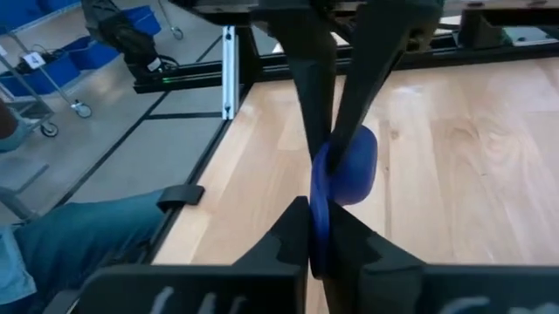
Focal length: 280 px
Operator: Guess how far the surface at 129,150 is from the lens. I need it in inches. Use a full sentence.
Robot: Relative to the camera, the surface at 129,150 sits at a depth of 76.8 in.
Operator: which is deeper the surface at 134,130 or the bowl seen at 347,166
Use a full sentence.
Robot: Comparing the bowl seen at 347,166 and the surface at 134,130, the more distant object is the surface at 134,130.
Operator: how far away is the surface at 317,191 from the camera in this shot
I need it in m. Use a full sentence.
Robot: From where the picture was taken, the surface at 317,191 is about 0.100 m away.
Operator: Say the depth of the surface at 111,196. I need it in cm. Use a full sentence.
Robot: The z-distance from the camera to the surface at 111,196 is 163.7 cm.
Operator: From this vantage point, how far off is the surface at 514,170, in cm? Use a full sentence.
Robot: The z-distance from the camera to the surface at 514,170 is 26.1 cm.
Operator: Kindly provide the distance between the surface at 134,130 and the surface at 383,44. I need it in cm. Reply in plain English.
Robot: Straight-line distance, the surface at 134,130 to the surface at 383,44: 234.0 cm.
